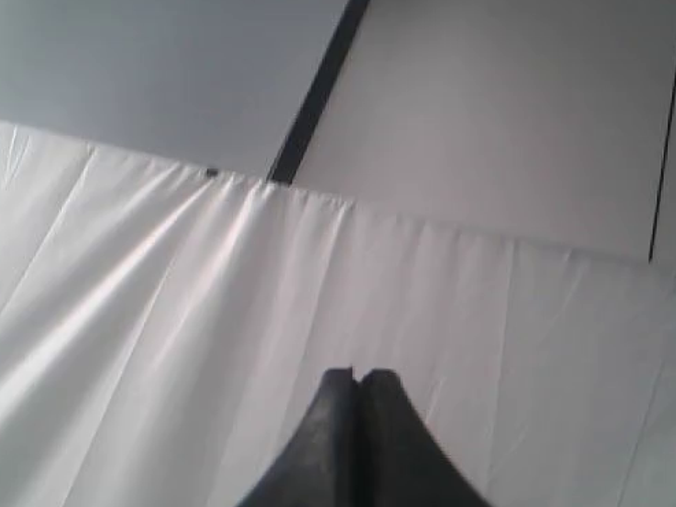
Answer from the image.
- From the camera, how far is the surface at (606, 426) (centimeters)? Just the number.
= 38.3
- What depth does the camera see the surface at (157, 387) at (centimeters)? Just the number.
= 40.8
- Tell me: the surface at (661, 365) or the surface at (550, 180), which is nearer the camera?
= surface at (661, 365)
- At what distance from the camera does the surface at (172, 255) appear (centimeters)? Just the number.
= 45.0
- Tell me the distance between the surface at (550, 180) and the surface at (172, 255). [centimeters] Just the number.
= 28.5
